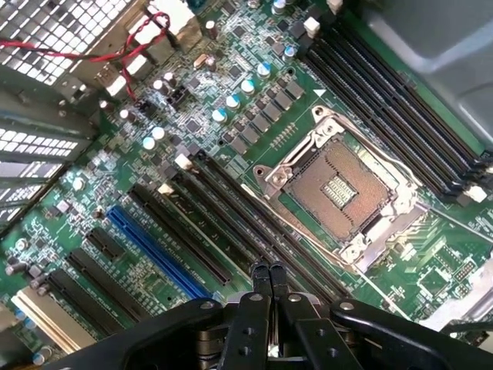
Q1. how far between the bare CPU socket at 338,186 and the motherboard at 230,146
A1. 7.7 cm

Q2. Any idea how wide the bare CPU socket at 338,186 is?
A2. 5.8 cm

